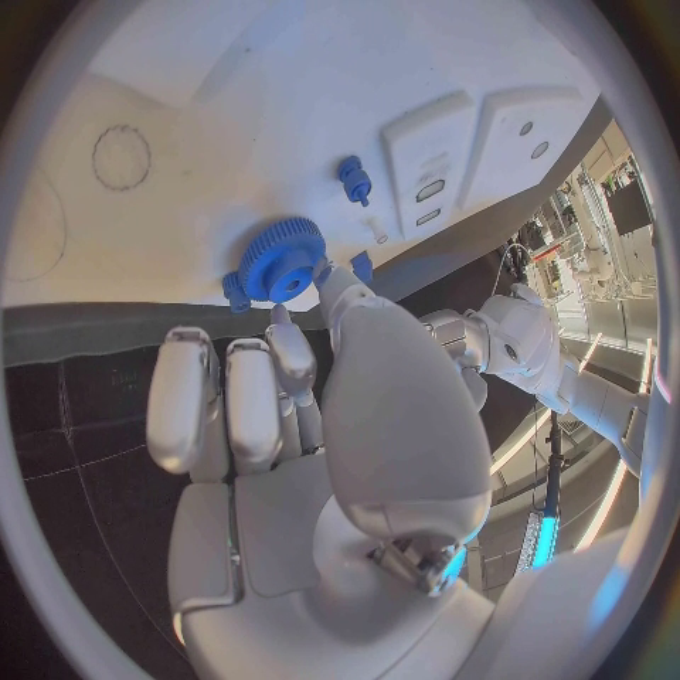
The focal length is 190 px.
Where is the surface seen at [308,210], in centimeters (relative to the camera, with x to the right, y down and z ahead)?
(-1.6, -6.4, 10.7)

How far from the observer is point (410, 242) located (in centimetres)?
21.1

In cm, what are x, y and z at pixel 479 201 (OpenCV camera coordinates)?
(15.3, -11.6, 14.6)

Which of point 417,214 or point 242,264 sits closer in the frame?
point 242,264

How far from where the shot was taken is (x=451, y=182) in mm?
109

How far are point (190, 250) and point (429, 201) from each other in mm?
170

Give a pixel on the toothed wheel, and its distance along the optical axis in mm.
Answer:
(282,261), 112 mm

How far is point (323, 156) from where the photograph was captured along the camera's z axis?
7.6 centimetres

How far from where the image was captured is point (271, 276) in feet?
0.38

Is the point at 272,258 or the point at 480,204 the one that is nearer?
the point at 272,258

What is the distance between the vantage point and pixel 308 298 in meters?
0.25

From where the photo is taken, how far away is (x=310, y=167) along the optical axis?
8.0 cm

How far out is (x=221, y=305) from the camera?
15.6cm

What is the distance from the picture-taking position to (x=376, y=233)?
0.14 meters

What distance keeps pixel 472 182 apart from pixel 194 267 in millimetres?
212

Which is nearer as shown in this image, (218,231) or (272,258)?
(218,231)

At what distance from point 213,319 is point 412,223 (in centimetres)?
20.8

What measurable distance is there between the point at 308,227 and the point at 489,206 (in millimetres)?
245
